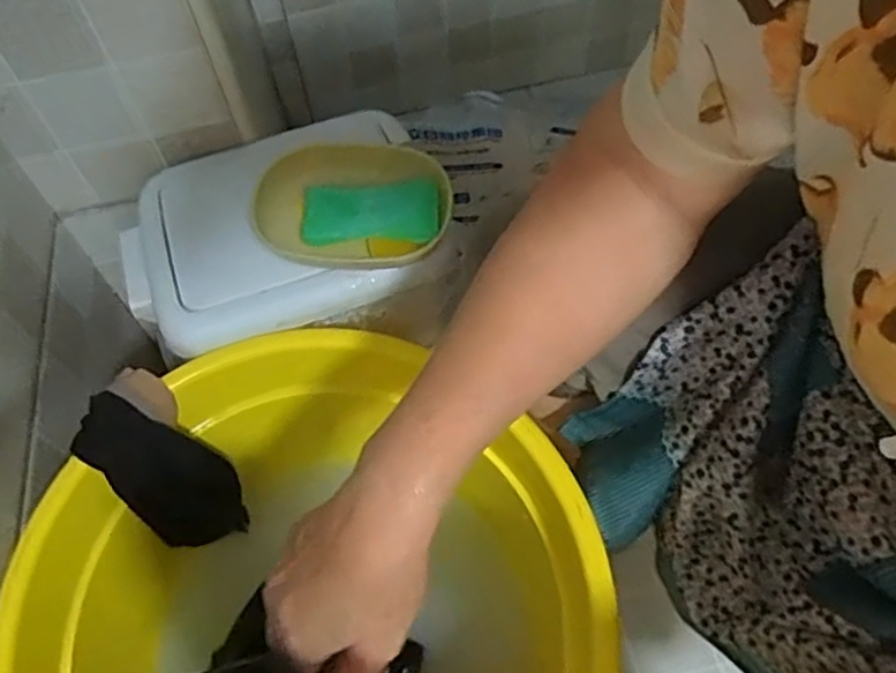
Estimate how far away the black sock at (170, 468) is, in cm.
54.3
